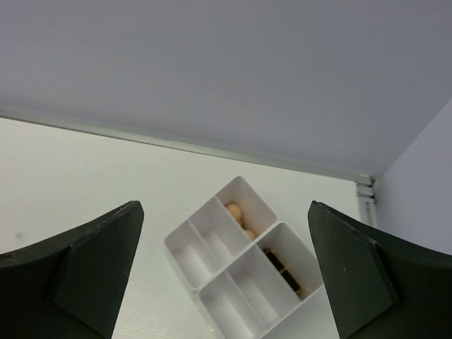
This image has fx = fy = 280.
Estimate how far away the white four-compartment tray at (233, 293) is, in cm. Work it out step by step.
Physical size ~ 16.2 cm
Opposite edges: (196, 302), (288, 226)
Size in pixels = sqrt((288 - 196)**2 + (302 - 226)**2) = 119 px
Distance = focal length * physical size / size in pixels = 280 * 16.2 / 119 = 38.1 cm
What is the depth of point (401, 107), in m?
0.48
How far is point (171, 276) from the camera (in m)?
0.46
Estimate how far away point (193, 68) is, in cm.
49.6
